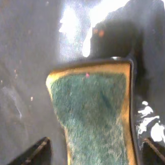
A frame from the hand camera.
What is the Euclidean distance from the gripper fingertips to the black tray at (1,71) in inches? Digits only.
3.6
